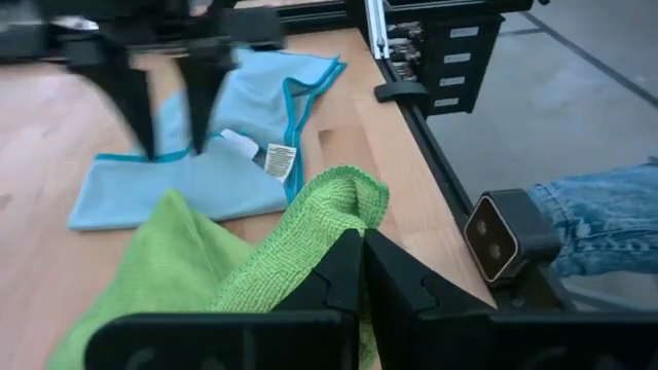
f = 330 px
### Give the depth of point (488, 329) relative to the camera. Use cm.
Approximately 3.7 centimeters.

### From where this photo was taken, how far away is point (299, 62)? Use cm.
Approximately 43.1 centimeters.

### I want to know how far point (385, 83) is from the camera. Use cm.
Approximately 38.4 centimeters.

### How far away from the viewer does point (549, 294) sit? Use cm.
Approximately 17.6 centimeters.

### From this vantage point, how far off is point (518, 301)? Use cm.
Approximately 19.7 centimeters.

